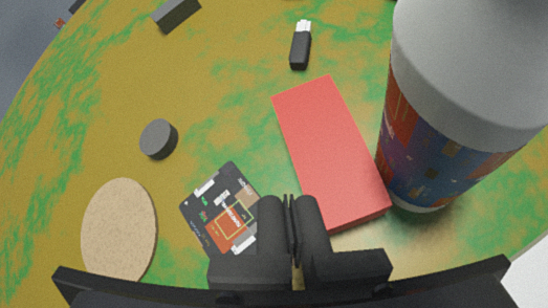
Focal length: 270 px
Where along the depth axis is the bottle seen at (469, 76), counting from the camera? 48 mm.
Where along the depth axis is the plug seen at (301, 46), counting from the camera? 200 mm.
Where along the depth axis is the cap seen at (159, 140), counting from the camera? 202 mm.
